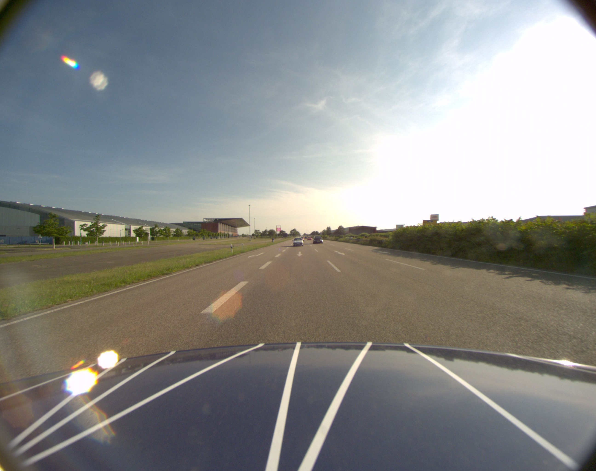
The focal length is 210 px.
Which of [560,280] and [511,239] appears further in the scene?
[511,239]

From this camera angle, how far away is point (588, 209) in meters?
34.8

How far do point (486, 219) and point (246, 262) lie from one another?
583 inches

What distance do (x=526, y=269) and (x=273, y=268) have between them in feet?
36.2

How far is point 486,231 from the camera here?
37.6 feet

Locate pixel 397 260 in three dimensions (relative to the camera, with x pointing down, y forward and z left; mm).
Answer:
(1376, 12951, -6105)

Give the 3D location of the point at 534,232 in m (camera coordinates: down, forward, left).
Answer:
(-0.24, 9.02, -10.16)

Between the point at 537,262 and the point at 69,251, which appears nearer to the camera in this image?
the point at 537,262

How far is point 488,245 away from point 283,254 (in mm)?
14289

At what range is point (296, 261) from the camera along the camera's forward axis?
1377cm

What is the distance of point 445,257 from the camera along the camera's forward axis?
13.7m

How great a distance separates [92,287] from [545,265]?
57.8 feet

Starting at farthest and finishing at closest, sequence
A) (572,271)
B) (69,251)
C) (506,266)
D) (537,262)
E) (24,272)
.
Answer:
(69,251) → (24,272) → (506,266) → (537,262) → (572,271)

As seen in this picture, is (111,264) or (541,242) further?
(111,264)

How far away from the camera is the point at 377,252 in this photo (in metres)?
18.6

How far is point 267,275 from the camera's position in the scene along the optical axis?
9284mm

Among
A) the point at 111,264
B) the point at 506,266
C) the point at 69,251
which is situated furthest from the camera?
the point at 69,251

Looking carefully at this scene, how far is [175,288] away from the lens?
24.2 ft

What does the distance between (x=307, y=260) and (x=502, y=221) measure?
11.0 m

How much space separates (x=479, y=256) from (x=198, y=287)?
13.0 m

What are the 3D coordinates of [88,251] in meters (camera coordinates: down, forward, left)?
(2.21, 32.94, 33.17)

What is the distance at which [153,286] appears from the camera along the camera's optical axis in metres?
7.79

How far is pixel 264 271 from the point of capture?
403 inches
